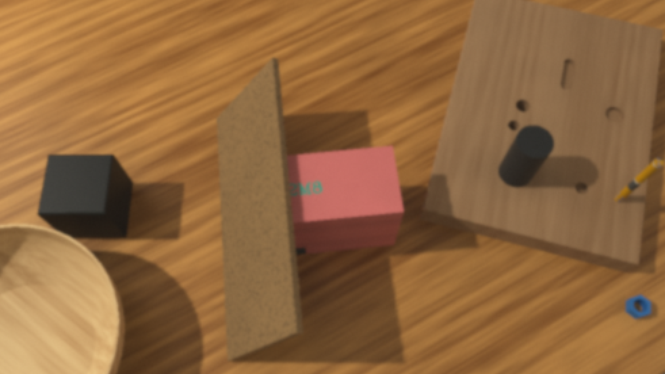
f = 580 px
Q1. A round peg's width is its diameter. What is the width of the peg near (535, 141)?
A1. 0.9in

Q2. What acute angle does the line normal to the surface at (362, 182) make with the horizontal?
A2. 90°

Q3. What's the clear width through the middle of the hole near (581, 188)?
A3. 0.3in

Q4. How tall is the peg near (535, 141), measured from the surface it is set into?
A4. 1.6in

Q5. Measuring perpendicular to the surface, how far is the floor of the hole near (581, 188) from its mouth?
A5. 0.2in

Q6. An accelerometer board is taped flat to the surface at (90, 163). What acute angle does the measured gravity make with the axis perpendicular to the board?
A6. 0°

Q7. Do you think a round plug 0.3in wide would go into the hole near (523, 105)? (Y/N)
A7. Y

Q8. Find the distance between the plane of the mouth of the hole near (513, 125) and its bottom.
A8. 0.4in

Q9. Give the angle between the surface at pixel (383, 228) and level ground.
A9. 90°

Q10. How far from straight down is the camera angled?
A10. 26°

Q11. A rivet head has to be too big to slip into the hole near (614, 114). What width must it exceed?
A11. 0.5in

